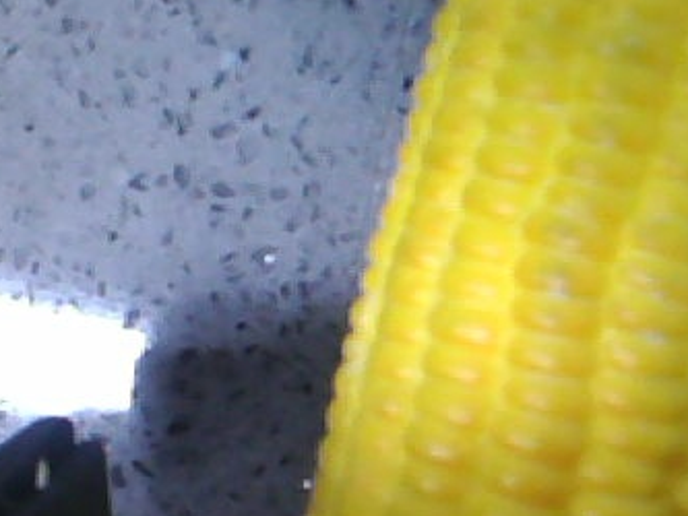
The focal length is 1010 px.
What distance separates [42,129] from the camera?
0.469 feet

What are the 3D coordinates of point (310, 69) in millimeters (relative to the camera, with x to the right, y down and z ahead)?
(-5, -26, 140)

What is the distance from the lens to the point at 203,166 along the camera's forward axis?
0.466 feet

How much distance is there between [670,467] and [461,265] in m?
0.03

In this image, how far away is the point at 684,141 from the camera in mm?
93

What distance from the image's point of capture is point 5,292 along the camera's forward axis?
145 millimetres

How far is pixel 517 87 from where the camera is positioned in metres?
0.10

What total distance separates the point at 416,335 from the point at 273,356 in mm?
47

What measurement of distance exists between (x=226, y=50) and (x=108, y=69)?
0.02m

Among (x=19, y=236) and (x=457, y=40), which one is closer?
(x=457, y=40)

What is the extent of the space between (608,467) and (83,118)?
0.09 meters

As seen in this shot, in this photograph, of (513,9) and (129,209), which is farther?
(129,209)

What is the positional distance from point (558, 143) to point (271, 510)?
0.07 metres

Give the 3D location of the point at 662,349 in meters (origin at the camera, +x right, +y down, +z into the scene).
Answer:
(0.030, 0.009, 0.094)

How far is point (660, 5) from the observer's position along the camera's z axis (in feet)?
0.31

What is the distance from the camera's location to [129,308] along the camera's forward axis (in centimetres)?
14.4

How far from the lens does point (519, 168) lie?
0.10 m

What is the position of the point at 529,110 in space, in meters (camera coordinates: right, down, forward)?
(0.018, -0.014, 0.095)

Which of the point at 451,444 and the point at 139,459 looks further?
the point at 139,459

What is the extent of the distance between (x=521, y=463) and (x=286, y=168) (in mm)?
61

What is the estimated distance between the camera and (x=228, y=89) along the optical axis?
0.462 ft
